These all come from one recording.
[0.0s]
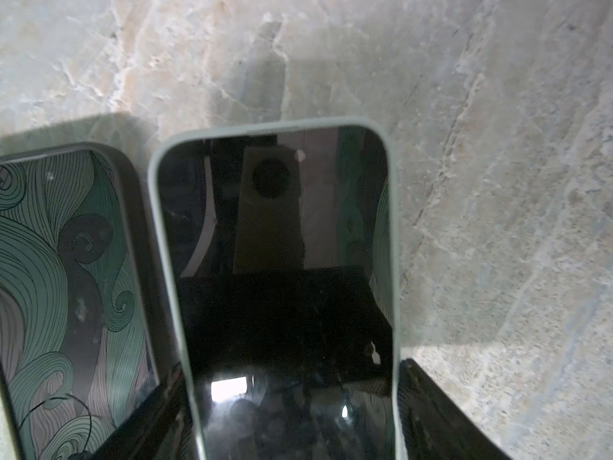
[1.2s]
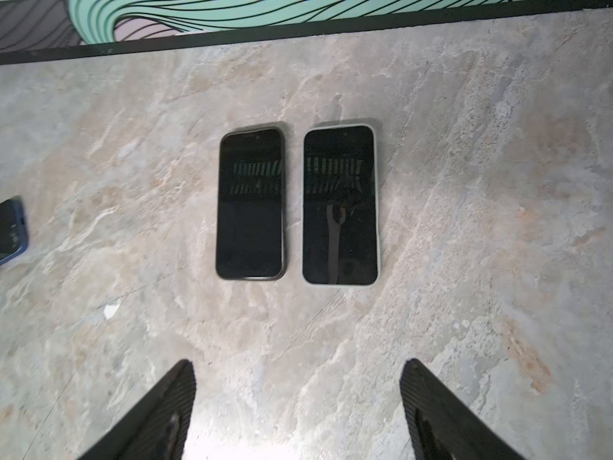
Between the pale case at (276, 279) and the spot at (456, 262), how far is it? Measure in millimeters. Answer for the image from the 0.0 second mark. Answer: 70 mm.
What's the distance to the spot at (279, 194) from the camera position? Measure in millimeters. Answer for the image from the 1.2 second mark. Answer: 262 mm.
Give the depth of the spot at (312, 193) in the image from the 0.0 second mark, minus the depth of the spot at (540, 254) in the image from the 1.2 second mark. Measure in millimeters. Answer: -143 mm.
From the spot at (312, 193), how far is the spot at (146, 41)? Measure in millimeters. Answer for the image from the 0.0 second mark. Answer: 85 mm.
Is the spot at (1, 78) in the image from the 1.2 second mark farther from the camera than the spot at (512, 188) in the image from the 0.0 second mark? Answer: Yes.
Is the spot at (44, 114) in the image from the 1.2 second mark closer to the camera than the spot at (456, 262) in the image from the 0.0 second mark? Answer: No.
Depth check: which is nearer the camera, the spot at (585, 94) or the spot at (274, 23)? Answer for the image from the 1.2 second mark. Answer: The spot at (585, 94).
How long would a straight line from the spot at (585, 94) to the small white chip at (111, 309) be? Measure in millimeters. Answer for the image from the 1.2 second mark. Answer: 514 mm.
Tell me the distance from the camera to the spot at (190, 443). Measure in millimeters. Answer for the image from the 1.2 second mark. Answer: 248 mm.
